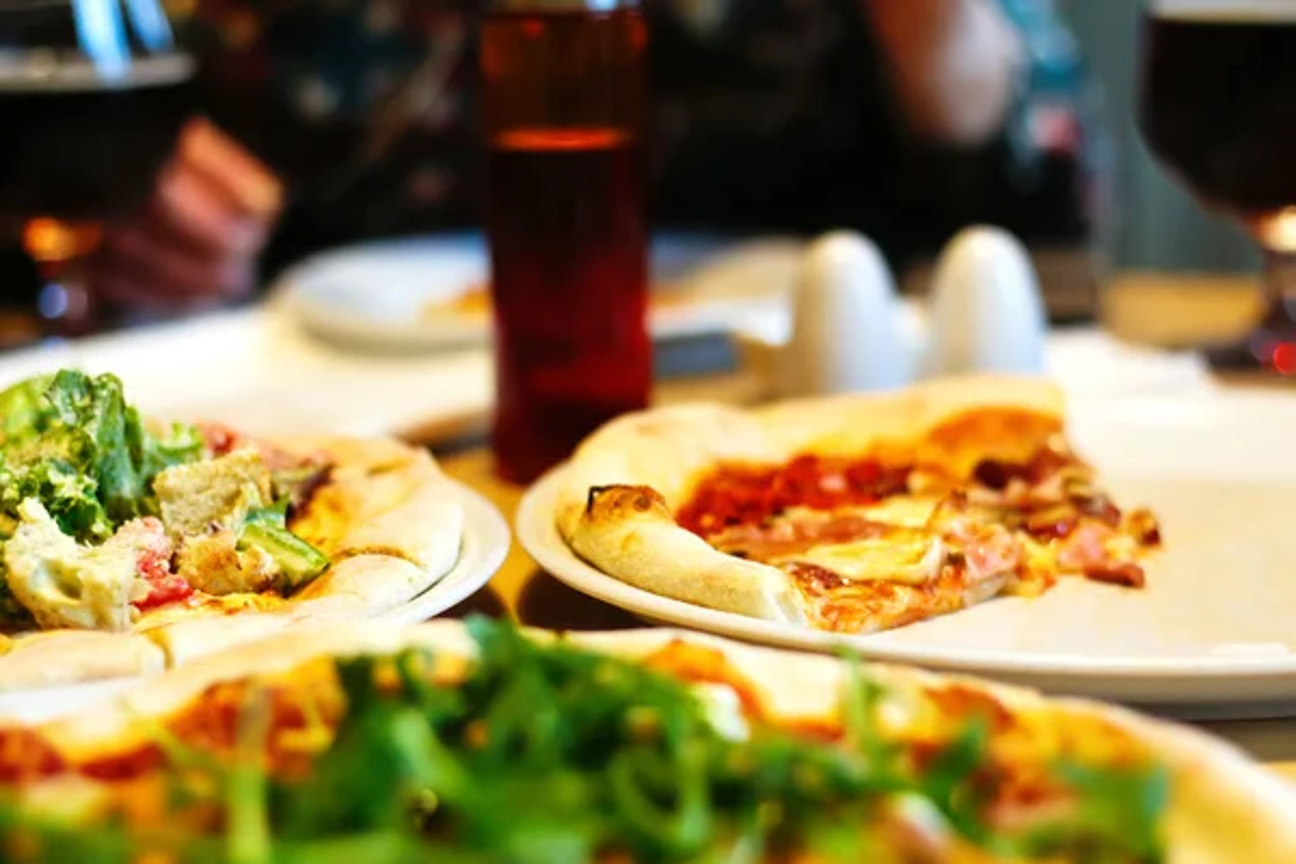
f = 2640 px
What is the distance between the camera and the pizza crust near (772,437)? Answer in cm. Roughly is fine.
I'd estimate 101cm.
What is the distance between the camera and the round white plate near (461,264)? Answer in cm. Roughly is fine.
I'd estimate 140cm.
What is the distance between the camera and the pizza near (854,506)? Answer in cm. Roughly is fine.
I'd estimate 94cm.
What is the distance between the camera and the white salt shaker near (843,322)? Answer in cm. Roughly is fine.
I'd estimate 110cm.
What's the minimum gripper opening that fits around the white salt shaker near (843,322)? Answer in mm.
Looks like 44mm.
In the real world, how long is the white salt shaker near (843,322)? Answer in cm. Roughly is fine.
close to 7cm
